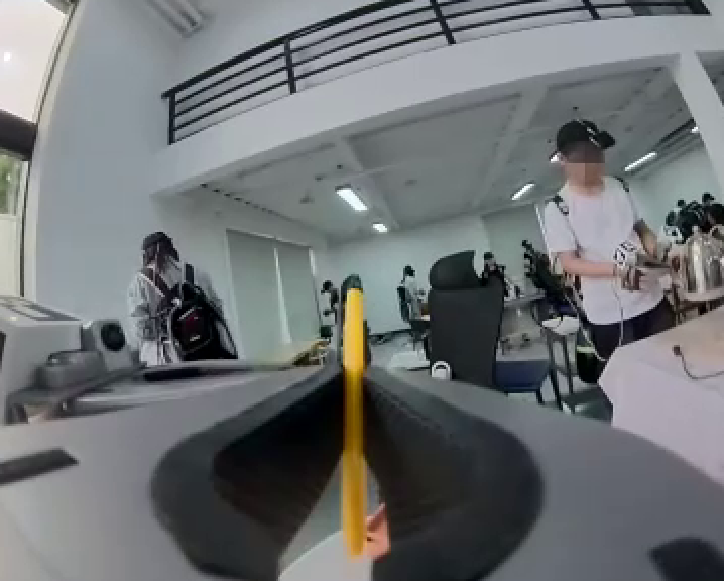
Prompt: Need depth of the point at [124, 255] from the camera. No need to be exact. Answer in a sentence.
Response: The point at [124, 255] has a depth from the camera of 237 cm.

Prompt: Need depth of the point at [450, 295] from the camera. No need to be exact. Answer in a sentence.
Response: The point at [450, 295] has a depth from the camera of 150 cm.

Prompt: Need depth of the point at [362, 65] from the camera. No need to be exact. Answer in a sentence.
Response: The point at [362, 65] has a depth from the camera of 230 cm.

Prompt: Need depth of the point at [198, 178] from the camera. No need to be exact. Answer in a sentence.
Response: The point at [198, 178] has a depth from the camera of 263 cm.

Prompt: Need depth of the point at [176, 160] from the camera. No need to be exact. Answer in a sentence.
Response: The point at [176, 160] has a depth from the camera of 259 cm.

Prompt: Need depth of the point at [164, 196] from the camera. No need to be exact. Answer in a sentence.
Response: The point at [164, 196] has a depth from the camera of 283 cm.

